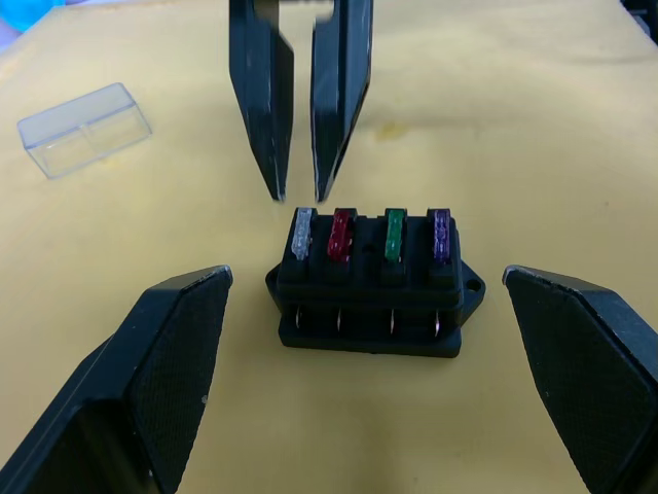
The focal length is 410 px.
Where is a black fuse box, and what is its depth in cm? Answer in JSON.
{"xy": [360, 301], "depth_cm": 12.8}
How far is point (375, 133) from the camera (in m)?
0.22
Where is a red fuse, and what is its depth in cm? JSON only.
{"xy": [339, 246], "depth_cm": 12.9}
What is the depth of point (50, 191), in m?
0.22
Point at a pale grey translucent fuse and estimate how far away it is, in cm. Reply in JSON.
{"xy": [300, 246], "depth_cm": 13.2}
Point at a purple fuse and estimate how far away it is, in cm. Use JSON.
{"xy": [442, 215], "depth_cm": 13.1}
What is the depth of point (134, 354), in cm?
6.2
